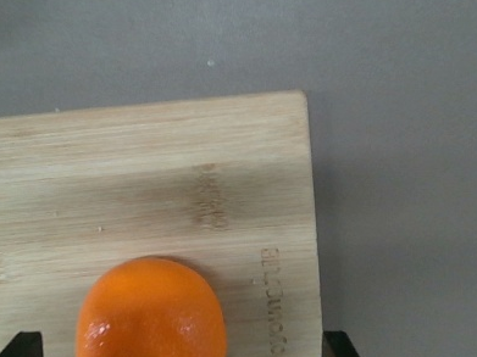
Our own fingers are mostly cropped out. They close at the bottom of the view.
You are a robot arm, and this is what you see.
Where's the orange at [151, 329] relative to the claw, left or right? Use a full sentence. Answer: With respect to the fingers, the orange at [151, 329] is located on the left.
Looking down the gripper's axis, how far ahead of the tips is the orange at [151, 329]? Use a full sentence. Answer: The forward distance from the fingertips along the tool axis to the orange at [151, 329] is 4.7 cm.
